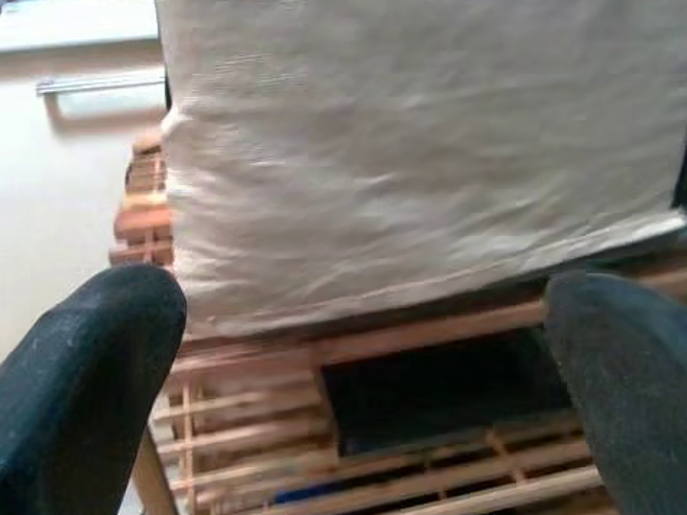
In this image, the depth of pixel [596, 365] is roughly 8.9 centimeters.
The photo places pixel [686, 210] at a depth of 42.0 centimeters.
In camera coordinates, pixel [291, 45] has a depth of 29.0 centimeters.
